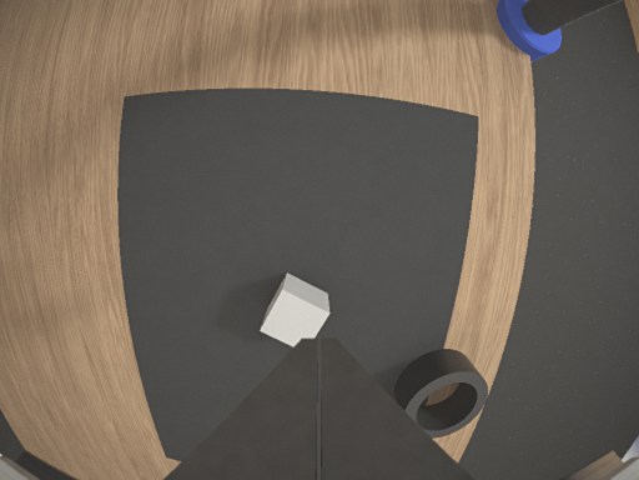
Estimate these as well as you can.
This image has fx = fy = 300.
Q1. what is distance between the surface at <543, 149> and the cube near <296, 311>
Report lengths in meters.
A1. 1.40m.

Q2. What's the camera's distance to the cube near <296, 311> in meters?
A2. 0.25m.

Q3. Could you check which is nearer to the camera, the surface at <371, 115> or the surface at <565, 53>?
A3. The surface at <371, 115>.

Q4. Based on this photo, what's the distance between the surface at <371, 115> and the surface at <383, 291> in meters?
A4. 0.17m.

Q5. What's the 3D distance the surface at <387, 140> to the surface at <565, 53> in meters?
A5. 1.62m.

